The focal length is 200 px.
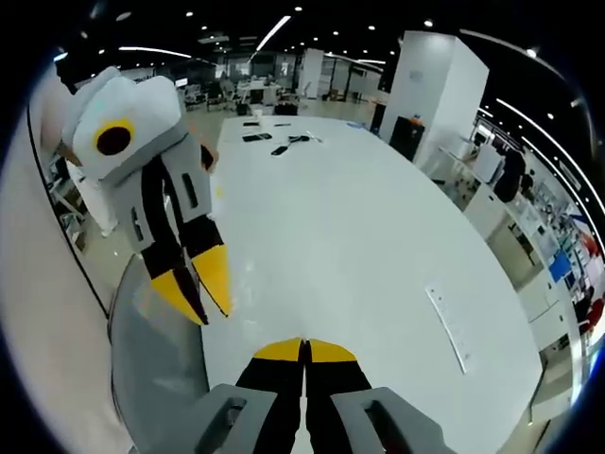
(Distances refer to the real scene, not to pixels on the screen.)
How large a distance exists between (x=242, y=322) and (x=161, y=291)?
0.292m

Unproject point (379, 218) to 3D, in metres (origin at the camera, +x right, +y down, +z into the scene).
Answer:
(0.265, -0.089, 0.659)

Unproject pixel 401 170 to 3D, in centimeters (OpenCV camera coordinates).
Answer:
(55.6, -41.4, 98.7)

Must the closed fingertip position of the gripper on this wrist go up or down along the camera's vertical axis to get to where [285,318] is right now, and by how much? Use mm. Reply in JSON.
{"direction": "down", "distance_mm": 102}

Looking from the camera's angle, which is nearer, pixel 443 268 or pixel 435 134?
pixel 443 268

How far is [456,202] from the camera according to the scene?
2.052 meters

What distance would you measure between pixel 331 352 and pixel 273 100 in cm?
574.8

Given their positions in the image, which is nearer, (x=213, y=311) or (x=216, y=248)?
(x=216, y=248)

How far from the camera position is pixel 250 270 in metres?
0.461

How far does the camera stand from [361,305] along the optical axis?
0.437 metres

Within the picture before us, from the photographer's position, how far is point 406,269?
20.68 inches

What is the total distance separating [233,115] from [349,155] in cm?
454.4

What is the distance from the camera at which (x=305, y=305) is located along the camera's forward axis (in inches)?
16.69

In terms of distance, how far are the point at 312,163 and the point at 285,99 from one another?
5.383 meters

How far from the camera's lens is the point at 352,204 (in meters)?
0.684

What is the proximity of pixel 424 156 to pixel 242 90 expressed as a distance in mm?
4685

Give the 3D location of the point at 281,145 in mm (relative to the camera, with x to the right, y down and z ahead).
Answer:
(-118, -520, 964)

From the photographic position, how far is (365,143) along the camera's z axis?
1.197 m

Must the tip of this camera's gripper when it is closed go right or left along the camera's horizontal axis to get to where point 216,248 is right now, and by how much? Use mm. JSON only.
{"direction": "left", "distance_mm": 66}

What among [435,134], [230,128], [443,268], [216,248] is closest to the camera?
[216,248]

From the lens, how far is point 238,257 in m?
0.480

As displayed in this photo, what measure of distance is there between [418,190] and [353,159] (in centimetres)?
37.5

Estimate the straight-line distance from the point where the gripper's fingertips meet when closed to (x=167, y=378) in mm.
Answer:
314

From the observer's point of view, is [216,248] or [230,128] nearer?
[216,248]

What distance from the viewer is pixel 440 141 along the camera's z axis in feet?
6.883

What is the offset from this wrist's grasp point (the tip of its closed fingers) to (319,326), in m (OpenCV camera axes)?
(0.023, 0.120, 0.266)

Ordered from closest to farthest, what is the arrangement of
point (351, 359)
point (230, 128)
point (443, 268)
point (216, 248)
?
point (351, 359) → point (216, 248) → point (443, 268) → point (230, 128)
